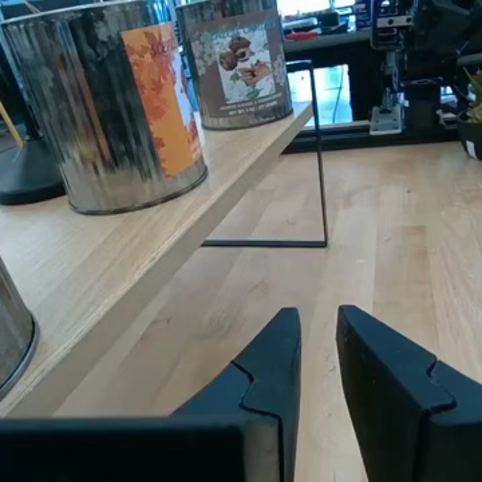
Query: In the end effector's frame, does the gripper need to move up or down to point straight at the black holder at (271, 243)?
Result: down
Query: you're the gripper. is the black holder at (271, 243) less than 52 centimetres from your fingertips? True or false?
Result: true
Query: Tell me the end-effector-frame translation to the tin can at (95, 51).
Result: left by 0.081 metres / up by 0.070 metres / forward by 0.092 metres
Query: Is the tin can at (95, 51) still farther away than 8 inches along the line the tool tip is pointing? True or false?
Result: false
